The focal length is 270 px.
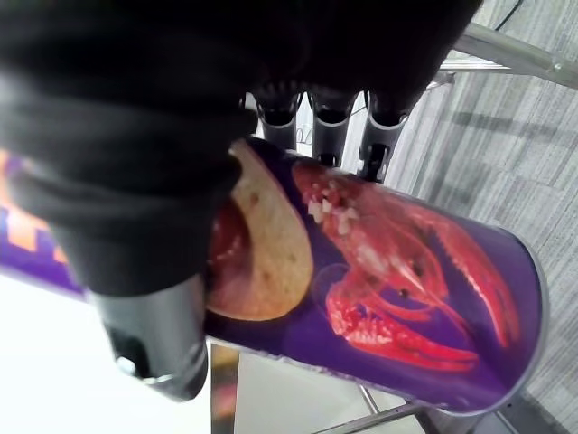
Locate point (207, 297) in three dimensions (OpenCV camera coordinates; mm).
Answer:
(-23, 21, 83)

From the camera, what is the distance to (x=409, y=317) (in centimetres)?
8.7

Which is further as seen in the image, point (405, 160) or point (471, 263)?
point (405, 160)

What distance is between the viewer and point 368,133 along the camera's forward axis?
4.83 inches

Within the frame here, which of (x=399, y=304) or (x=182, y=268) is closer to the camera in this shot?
(x=182, y=268)

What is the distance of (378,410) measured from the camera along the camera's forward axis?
941 millimetres

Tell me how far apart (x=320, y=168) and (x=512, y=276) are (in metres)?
0.08

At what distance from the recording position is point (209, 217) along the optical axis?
0.06 meters

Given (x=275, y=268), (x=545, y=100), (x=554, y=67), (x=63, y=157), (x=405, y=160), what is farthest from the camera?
(x=405, y=160)

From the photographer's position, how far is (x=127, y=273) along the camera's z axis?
5.6 cm

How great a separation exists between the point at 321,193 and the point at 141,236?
0.06 m

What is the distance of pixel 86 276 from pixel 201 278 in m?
0.02

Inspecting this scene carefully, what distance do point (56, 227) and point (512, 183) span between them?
2.853 ft

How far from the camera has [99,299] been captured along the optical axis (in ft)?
0.20

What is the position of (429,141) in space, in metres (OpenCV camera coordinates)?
(0.480, -0.280, 0.884)

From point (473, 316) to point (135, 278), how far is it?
0.329ft

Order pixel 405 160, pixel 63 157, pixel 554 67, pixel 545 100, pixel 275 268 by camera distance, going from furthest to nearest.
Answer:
pixel 405 160 → pixel 545 100 → pixel 554 67 → pixel 275 268 → pixel 63 157

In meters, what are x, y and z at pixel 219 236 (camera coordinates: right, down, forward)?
(-0.019, 0.003, 0.083)

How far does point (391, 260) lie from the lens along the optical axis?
0.293ft

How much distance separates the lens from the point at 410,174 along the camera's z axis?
3.145 ft

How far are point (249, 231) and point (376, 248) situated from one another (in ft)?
0.14

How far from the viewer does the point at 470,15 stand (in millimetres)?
61

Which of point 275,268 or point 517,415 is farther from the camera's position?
point 517,415
